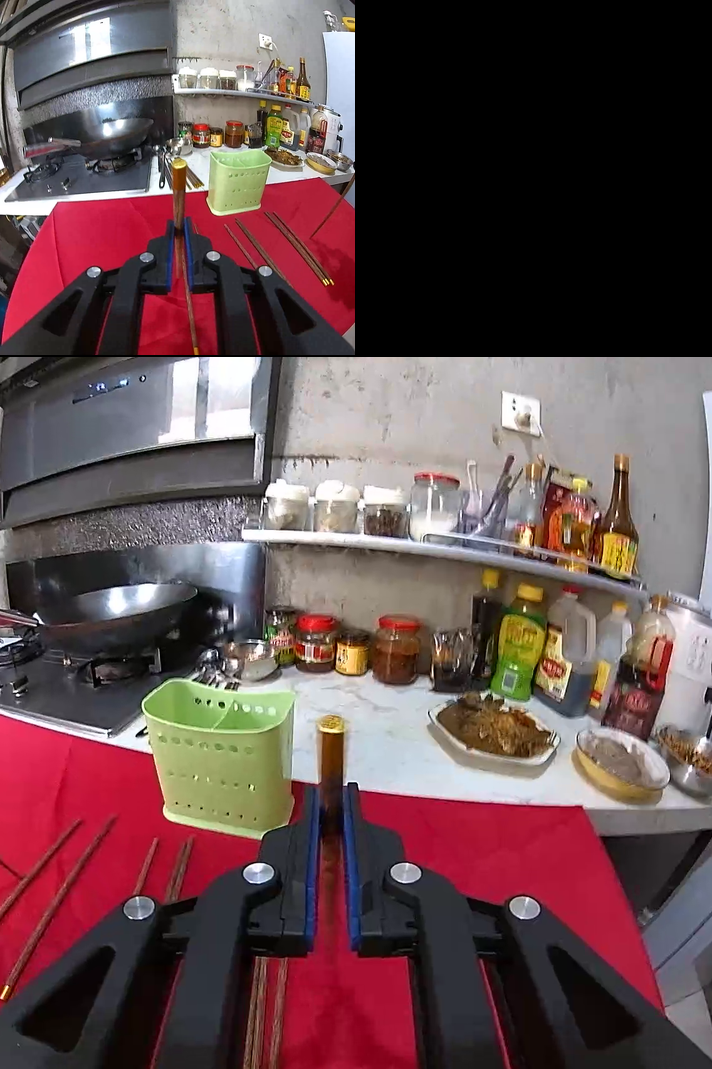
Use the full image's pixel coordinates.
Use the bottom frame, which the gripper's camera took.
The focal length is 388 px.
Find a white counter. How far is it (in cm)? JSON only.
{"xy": [387, 725], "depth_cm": 62.9}
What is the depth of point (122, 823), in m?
0.371
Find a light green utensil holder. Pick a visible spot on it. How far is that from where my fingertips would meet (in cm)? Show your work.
Where the fingertips would meet: pixel (332, 807), depth: about 12.9 cm
Light green utensil holder: pixel (221, 756), depth: about 34.2 cm
Forward = object depth - fingertip depth = 34.2 - 12.9 = 21.3 cm
Right of the fingertips: about -9.9 cm
Down from the fingertips: about 1.5 cm
Distance = sqrt(forward^2 + right^2 + down^2) = sqrt(21.3^2 + (-9.9)^2 + 1.5^2) = 23.5 cm
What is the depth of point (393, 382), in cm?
58.9
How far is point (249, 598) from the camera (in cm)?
83.7
